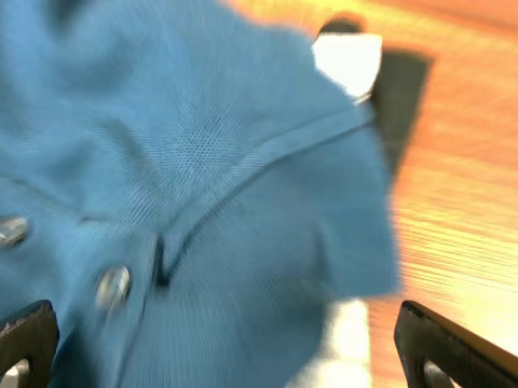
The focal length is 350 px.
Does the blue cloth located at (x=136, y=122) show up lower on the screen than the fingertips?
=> no
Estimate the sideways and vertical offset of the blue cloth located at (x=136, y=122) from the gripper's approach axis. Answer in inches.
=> 1.3 inches to the left, then 1.5 inches up
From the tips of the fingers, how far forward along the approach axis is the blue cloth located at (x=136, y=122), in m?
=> 0.060 meters
